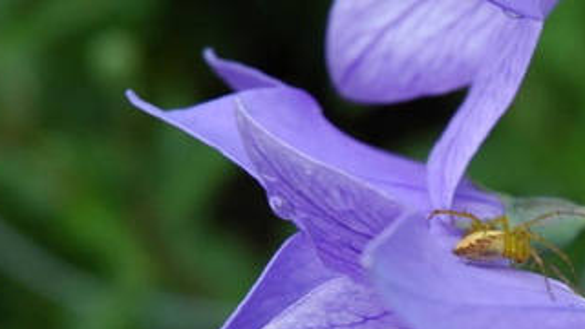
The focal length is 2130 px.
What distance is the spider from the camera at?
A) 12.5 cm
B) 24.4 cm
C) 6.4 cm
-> B
